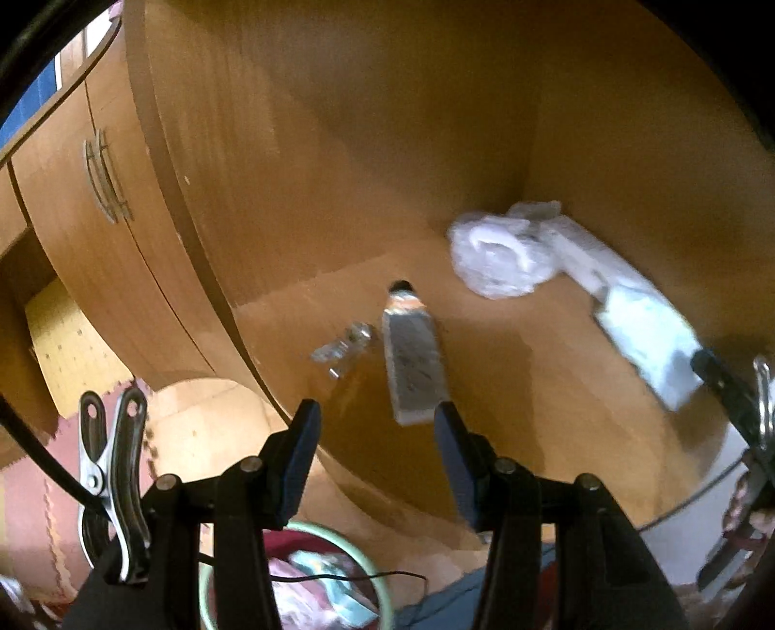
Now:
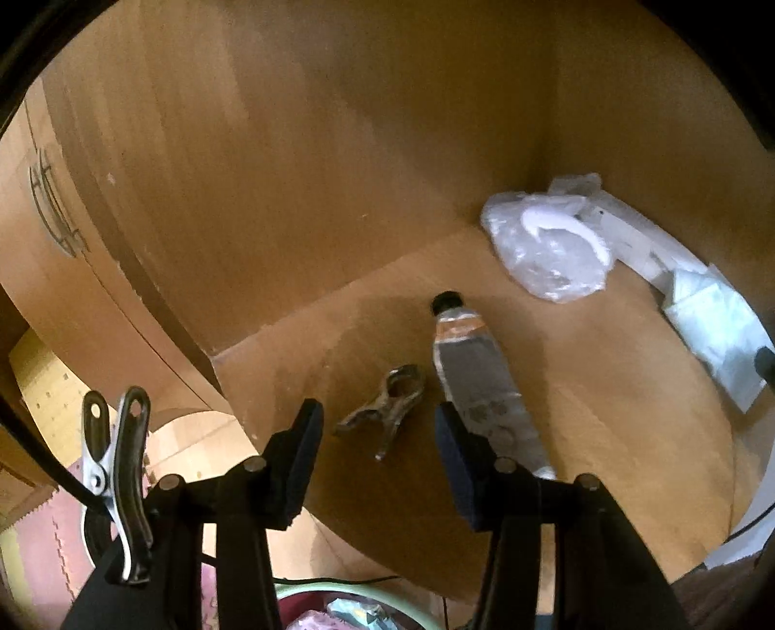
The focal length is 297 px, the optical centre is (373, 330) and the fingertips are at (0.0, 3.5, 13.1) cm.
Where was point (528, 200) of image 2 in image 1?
[484, 220]
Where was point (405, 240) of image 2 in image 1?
[384, 241]
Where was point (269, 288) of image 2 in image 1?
[281, 263]
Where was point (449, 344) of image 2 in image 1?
[395, 315]
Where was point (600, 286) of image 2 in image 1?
[529, 289]
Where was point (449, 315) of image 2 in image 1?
[398, 294]
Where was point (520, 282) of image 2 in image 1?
[464, 280]
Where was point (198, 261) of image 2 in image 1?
[236, 241]
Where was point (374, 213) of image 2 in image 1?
[361, 221]
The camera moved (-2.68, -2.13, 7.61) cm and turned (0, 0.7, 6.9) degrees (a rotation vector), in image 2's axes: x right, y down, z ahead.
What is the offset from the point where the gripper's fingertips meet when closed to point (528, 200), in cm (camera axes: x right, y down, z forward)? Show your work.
Match in image 1: (484, 220)
Lens distortion: too large to triangulate
Estimated depth ≈ 18.3 cm
Right of the camera ≈ 11.5 cm
Down from the camera ≈ -9.6 cm
From the fingertips = (right, down, depth) − fingertips = (11.5, -9.6, 18.3) − (0.0, 3.5, 13.1) = (11.5, -13.1, 5.2) cm
If I closed now, would that point be between the fingertips? no
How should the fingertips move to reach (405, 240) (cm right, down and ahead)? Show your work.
Match in image 1: (384, 241)
Lens distortion: small
With the camera's turn undone = (384, 241) rotated by (0, -0.7, -6.9) degrees = (370, 241)
Parallax in x = 370 − 405 = -35 px
Pixels from centre = 370 − 373 = -3 px
Depth = (focal length × move right − pixels from centre × move ahead) ÷ parallax = (297 × (-2.68) − (-3) × 7.61) ÷ (-35) = (-795.96 − (-22.83)) ÷ (-35) = -773.13 ÷ (-35) = 22.1 cm
Right of the camera ≈ 2.5 cm
Down from the camera ≈ -6.9 cm
From the fingertips = (right, down, depth) − fingertips = (2.5, -6.9, 22.1) − (0.0, 3.5, 13.1) = (2.5, -10.4, 9.0) cm
If I closed now, would that point be between the fingertips? no
